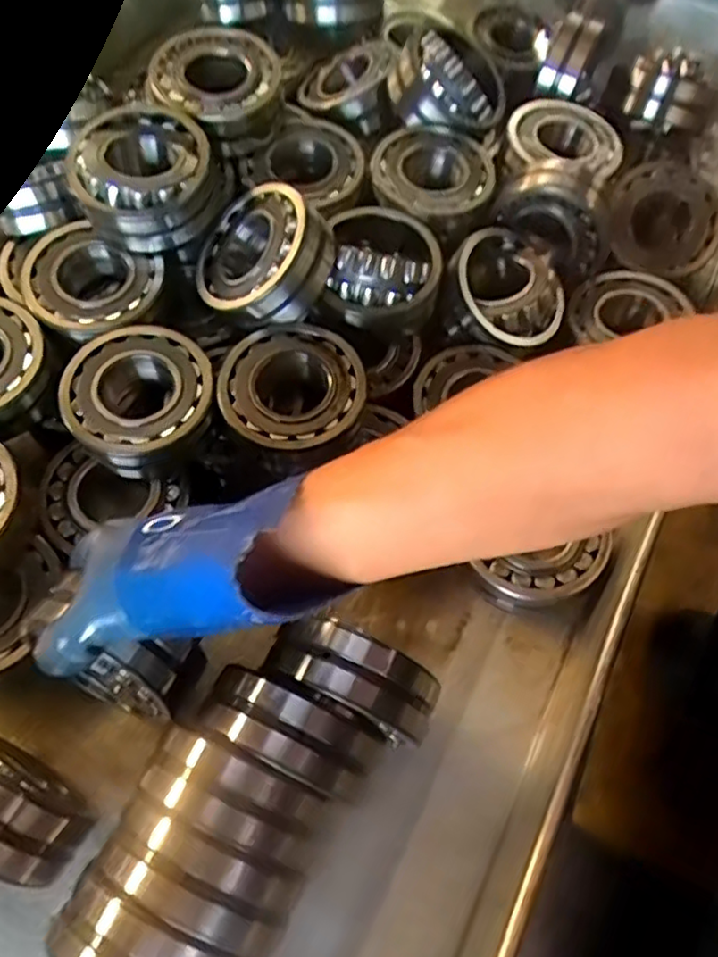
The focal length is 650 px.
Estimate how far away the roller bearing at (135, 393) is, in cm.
52.4
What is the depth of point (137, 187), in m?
0.523
